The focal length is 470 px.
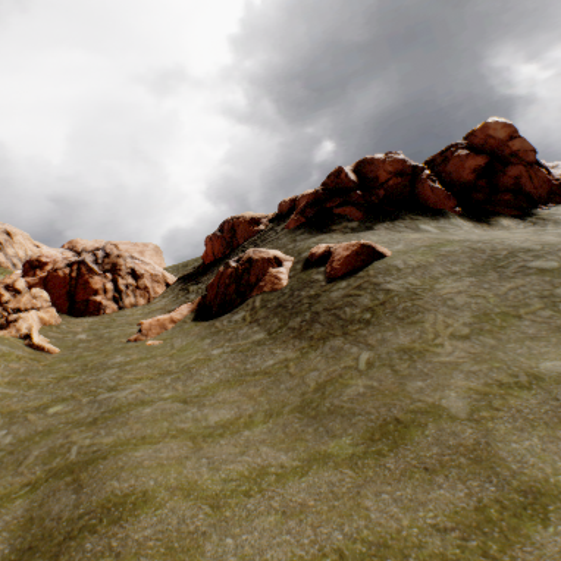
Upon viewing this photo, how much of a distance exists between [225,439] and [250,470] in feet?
6.30

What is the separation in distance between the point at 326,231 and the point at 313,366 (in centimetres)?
1544

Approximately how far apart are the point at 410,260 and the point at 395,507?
13900mm

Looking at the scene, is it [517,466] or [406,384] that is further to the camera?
[406,384]

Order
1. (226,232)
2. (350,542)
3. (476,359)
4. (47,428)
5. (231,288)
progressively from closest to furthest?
(350,542), (476,359), (47,428), (231,288), (226,232)

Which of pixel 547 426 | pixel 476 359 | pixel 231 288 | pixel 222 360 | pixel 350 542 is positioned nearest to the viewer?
pixel 350 542

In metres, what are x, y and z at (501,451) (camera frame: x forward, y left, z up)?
(10.54, -4.38, -3.31)

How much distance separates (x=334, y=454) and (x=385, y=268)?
11436mm

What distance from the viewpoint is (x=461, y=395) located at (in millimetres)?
12723

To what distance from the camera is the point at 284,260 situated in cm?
2762

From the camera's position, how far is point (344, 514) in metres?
9.37

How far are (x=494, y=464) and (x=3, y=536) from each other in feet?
33.6

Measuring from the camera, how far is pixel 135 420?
14810 mm

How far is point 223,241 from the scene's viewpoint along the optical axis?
1608 inches

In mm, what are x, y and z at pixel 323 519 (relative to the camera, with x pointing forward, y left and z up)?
(9298, -714, -4157)

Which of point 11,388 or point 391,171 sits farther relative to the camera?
point 391,171

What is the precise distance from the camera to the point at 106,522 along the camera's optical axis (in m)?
9.71

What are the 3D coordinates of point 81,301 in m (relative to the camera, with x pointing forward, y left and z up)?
(35.75, 15.41, -1.51)

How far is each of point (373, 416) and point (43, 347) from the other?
65.7 ft

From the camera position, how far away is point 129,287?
37.8 metres

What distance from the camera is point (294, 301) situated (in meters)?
22.5

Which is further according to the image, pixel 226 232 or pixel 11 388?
pixel 226 232

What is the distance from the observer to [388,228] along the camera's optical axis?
28650 mm
